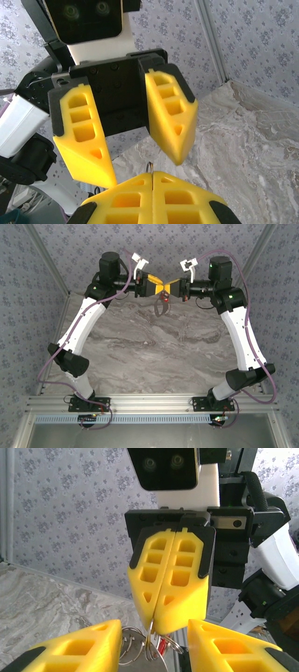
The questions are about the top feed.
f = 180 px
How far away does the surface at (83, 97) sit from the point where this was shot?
11.7 cm

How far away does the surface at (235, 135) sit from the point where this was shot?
63.3 cm

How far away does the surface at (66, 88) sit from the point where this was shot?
12.0 cm

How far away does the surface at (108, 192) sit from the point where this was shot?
7.1 cm

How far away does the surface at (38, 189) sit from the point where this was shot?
43.8 cm

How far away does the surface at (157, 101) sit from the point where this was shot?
11.6 cm

